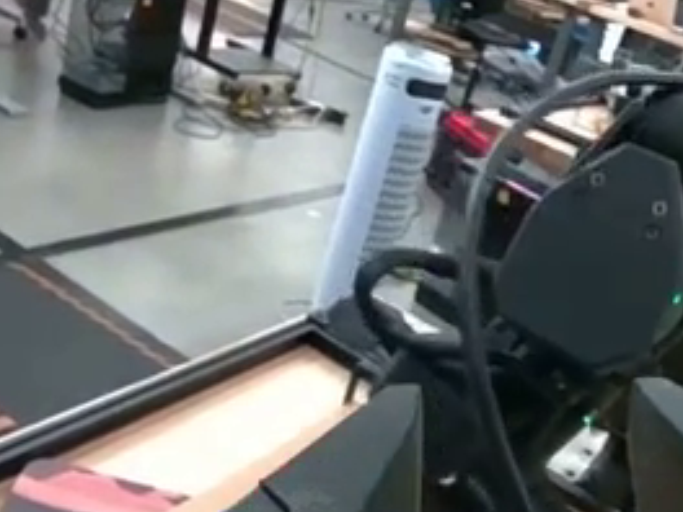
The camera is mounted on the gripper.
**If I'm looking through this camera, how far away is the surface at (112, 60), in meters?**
4.167 meters

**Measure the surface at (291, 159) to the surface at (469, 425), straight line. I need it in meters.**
4.082 meters

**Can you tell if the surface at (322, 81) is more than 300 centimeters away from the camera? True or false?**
true

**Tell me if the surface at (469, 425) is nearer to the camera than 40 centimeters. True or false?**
true

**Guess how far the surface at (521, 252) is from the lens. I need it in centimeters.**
28.9 centimeters

